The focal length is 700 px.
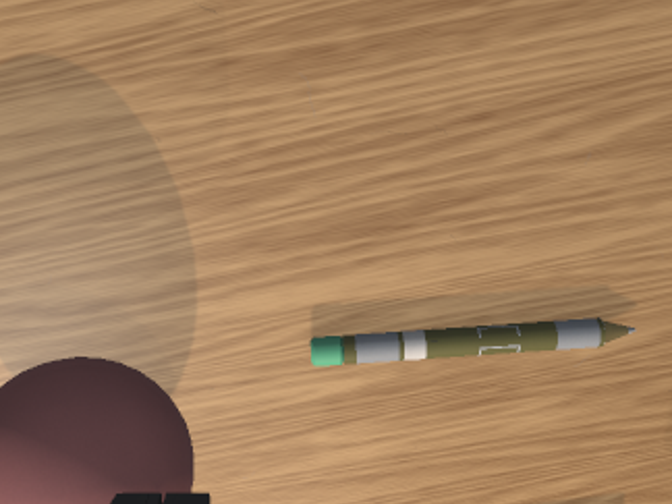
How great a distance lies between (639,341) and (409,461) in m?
0.089

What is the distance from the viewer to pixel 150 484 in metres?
0.182

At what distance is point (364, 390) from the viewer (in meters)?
0.236

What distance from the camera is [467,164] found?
0.206 metres

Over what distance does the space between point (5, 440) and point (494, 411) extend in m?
0.154

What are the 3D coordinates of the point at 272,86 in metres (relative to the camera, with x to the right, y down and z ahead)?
(-0.017, -0.045, 0.195)

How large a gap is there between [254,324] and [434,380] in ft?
0.209

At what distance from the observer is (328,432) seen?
0.242 m

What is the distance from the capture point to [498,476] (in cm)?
25.4

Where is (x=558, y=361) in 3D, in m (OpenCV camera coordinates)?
(0.075, 0.037, 0.235)

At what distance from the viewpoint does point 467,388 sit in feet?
0.780

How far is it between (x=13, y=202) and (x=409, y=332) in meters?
0.125

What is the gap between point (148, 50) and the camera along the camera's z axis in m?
0.189

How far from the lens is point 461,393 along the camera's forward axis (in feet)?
0.782
